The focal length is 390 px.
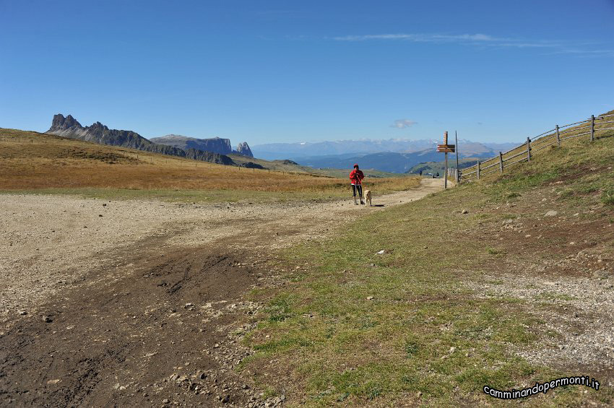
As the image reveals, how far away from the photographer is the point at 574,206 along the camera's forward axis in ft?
47.2

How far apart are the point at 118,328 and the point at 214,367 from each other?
3.17 m

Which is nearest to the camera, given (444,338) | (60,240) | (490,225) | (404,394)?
(404,394)

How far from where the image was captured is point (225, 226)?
22.2 metres

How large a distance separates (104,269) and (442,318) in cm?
1114

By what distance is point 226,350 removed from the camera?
7.60m

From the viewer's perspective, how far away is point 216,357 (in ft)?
24.1

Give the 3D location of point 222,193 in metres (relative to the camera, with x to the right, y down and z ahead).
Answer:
(-9.54, -1.23, 44.72)

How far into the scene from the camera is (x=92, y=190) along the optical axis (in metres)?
47.2

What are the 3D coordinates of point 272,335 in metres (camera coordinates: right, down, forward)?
(-0.69, 2.66, 7.97)

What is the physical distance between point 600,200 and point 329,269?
32.1ft

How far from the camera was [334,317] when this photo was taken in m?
8.46

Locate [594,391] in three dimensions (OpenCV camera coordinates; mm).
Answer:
(3515, 2284, 4816)

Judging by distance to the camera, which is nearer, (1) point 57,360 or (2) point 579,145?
(1) point 57,360

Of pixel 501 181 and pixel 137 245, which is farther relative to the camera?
pixel 501 181

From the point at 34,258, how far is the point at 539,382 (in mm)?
16192

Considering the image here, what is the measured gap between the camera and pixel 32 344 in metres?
8.12

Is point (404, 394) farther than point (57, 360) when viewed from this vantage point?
No

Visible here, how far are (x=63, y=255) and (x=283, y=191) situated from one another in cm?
3426

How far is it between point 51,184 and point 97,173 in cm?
2233

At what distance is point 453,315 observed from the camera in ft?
25.2

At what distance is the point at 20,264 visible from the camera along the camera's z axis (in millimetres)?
13797

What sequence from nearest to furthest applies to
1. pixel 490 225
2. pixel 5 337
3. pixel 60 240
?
pixel 5 337 < pixel 490 225 < pixel 60 240
